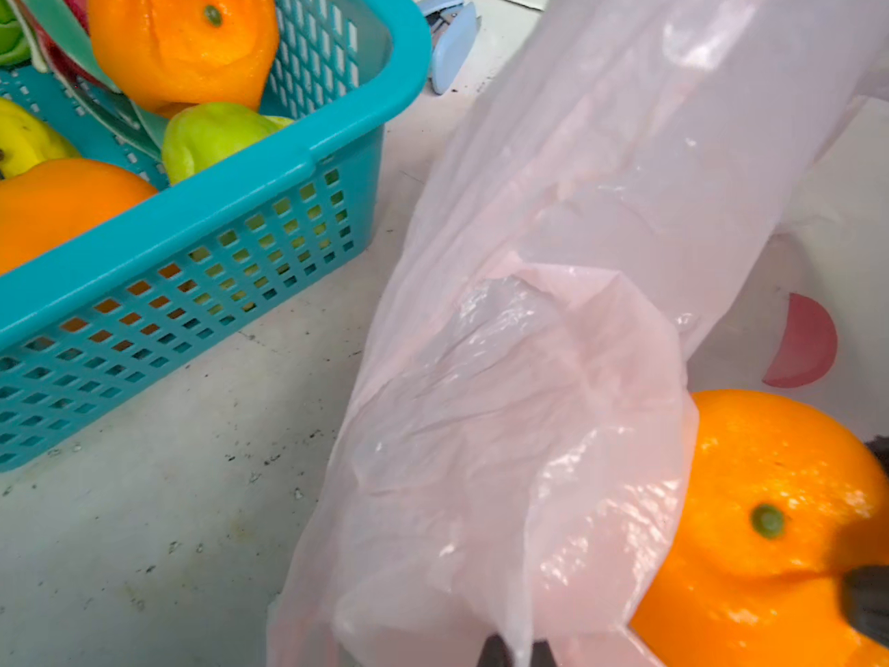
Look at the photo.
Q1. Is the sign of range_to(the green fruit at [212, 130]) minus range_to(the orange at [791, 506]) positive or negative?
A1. Positive

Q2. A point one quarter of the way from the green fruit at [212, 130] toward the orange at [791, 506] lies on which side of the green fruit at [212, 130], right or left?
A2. Right

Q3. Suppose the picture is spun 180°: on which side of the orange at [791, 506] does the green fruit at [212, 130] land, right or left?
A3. Right

